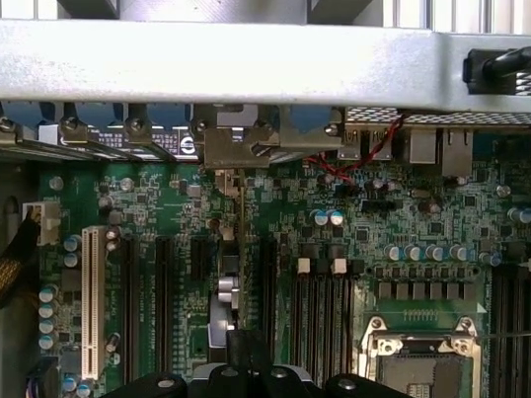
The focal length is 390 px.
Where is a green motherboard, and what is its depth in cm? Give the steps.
Location: (403, 244)
Edge pixels: (41, 280), (491, 280)
Apparent size = 491 − 41 = 450 px
True size ≈ 27.2 cm
Distance = focal length × true size ÷ apparent size = 390 × 27.2 ÷ 450 = 23.6 cm
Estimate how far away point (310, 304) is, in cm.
23.2
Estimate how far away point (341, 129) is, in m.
0.123
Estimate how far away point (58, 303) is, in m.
0.229
